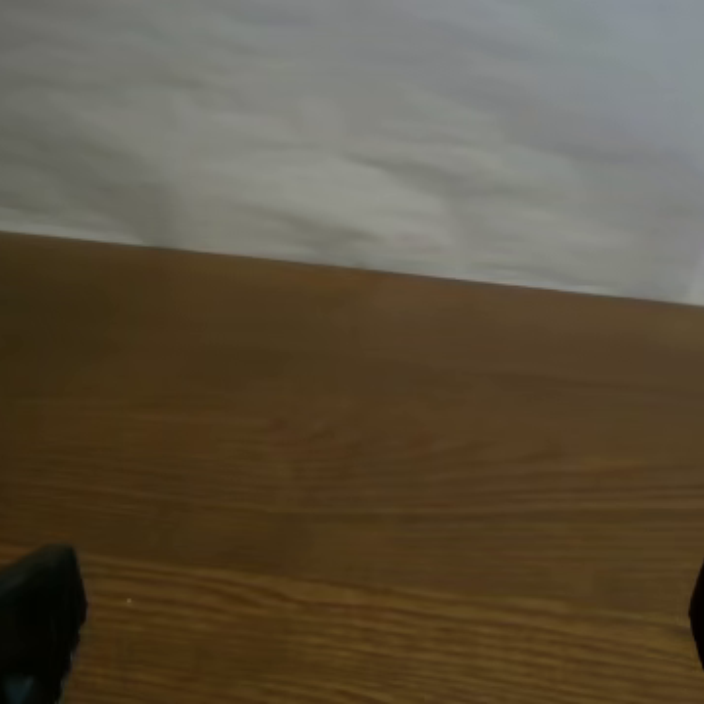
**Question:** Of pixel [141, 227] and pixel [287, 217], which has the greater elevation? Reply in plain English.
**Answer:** It's pixel [287, 217].

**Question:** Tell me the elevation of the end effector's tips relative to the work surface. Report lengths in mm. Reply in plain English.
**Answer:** The tips are 172 millimeters up.

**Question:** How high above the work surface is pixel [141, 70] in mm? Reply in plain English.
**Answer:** Its height is 167 millimeters.

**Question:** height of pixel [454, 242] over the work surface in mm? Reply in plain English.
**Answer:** It's 36 millimeters up.

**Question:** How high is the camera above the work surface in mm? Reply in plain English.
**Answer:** It's 252 millimeters up.

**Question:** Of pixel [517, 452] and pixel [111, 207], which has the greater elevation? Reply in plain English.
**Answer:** Pixel [111, 207] is higher.

